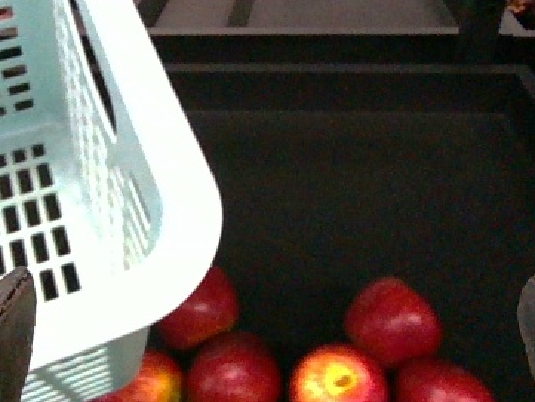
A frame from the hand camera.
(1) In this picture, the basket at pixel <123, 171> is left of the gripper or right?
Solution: Left.
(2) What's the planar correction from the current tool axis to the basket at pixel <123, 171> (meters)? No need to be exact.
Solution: Left by 0.05 meters, down by 0.05 meters.
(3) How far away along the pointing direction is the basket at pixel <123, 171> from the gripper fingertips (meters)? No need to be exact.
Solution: About 0.13 meters.
